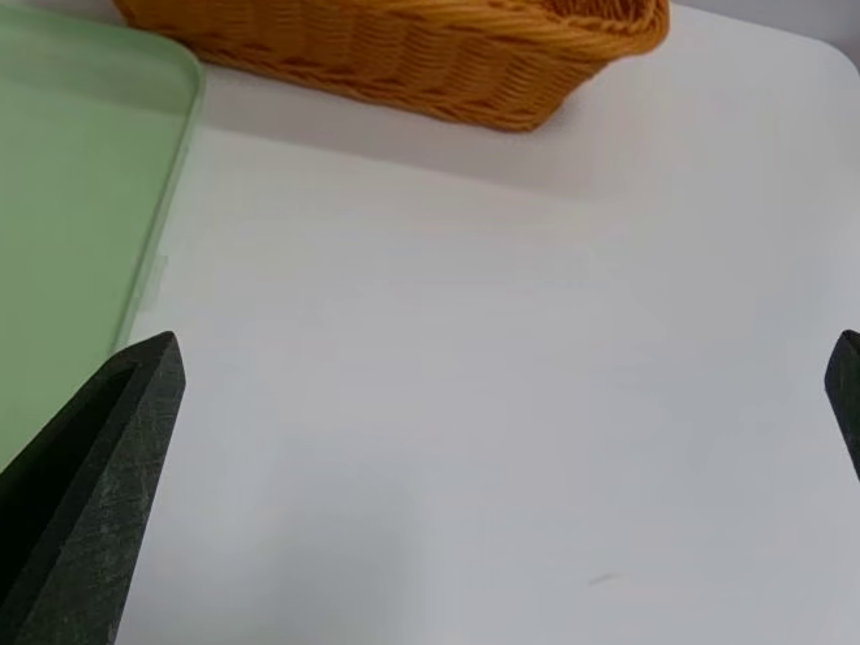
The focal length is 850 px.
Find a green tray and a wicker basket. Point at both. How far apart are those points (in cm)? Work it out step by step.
Green tray: pixel (8, 112), depth: about 38.4 cm
Wicker basket: pixel (448, 50), depth: about 39.2 cm
Offset across the image: about 20.4 cm
Depth offset = 39.2 - 38.4 = 0.8 cm
Straight-line distance = sqrt(offset across the image^2 + depth offset^2) = sqrt(20.4^2 + 0.8^2) = 20.4 cm
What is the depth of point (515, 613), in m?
0.31
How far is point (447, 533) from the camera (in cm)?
32.3
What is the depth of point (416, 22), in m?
0.37
